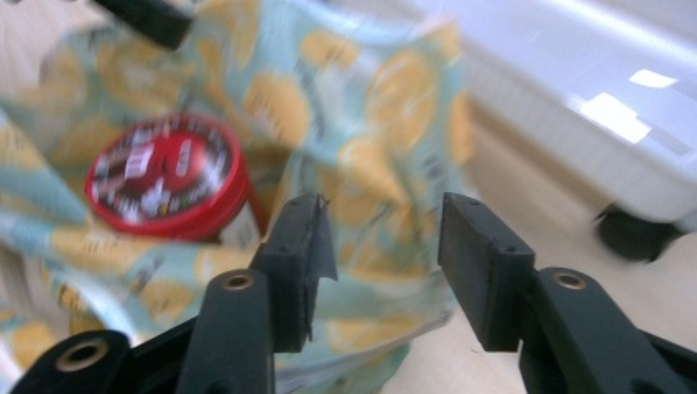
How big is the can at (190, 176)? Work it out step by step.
True size ≈ 6.6 cm
Edges: (92, 165), (249, 184)
Apparent size = √((249 − 92)² + (184 − 165)²) = 158 px
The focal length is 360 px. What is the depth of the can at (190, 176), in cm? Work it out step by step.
Depth = focal length × true size ÷ apparent size = 360 × 6.6 ÷ 158 = 15.0 cm
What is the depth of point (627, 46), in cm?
28.8
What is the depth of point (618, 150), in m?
0.177
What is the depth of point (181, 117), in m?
0.167
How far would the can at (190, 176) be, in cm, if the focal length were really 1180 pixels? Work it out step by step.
Depth = focal length × true size ÷ apparent size = 1180 × 6.6 ÷ 158 = 49.3 cm
